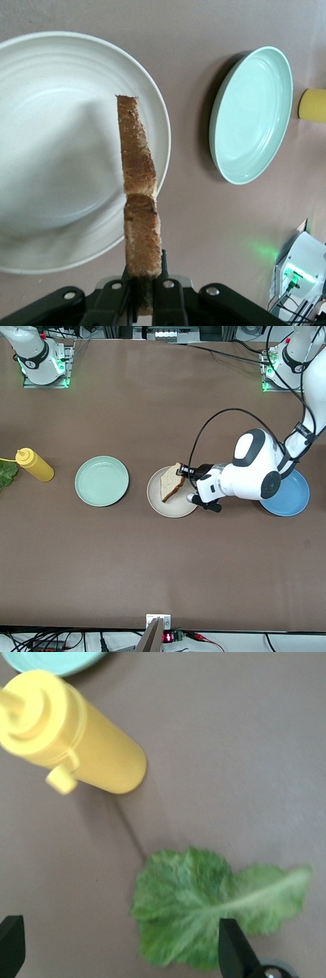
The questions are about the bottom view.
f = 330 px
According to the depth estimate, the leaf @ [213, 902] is 314 mm from the camera.
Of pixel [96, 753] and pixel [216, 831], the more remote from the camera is pixel [216, 831].
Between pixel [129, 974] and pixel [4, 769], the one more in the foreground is pixel [129, 974].
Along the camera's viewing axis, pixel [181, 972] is 329 mm out.
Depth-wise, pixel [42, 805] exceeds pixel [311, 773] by 86 mm.
